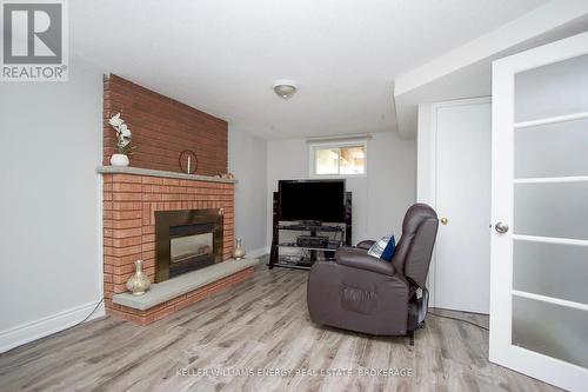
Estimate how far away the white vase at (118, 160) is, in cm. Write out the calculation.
Edge pixels: (110, 160), (129, 160)
Actual size ≈ 17.7 cm
Size in pixels = 129 - 110 = 19 px
Focal length ≈ 270 px
Depth = focal length × actual size / size in pixels = 270 × 17.7 / 19 = 251.5 cm
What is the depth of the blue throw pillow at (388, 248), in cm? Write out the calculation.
Edge pixels: (393, 235), (383, 260)
Actual size ≈ 22.0 cm
Size in pixels = √((393 - 383)² + (260 - 235)²) = 27 px
Depth = focal length × actual size / size in pixels = 270 × 22.0 / 27 = 220.0 cm
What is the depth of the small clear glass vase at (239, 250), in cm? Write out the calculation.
Edge pixels: (240, 238), (237, 260)
Actual size ≈ 31.9 cm
Size in pixels = √((240 - 237)² + (260 - 238)²) = 22 px
Depth = focal length × actual size / size in pixels = 270 × 31.9 / 22 = 391.5 cm
